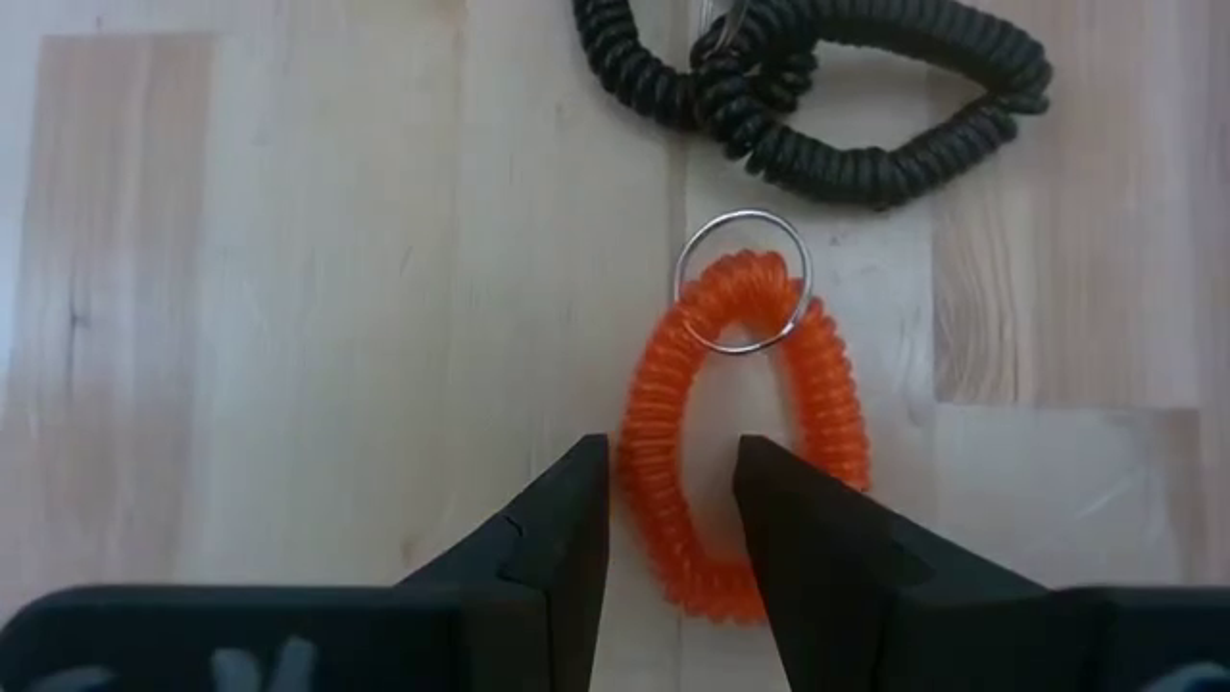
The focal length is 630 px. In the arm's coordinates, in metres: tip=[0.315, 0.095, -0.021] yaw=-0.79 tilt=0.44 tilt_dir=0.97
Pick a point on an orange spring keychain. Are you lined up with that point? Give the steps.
Orange spring keychain: at (658, 423)
Where the gripper would land: (676, 456)
Error right in the picture ≈ -0.003 m
Error up in the picture ≈ 0.006 m
Picture right, in the arm's axes = (cos(yaw), sin(yaw)) = (cos(-0.79), sin(-0.79)) = (0.704, -0.710)
Picture up, in the arm's axes = (-sin(yaw), cos(yaw)) = (0.710, 0.704)
Move = error right × picture right + error up × picture up = -0.003 × (0.704, -0.710) + 0.006 × (0.710, 0.704) = (0.002, 0.006) m
Target = tip + move = (0.315, 0.095) + (0.002, 0.006) = (0.317, 0.101) m
Length of the move = √(0.002² + 0.006²) = 0.006 m
Lined up (within 0.02 m)? 0.006 < 0.02, so yes
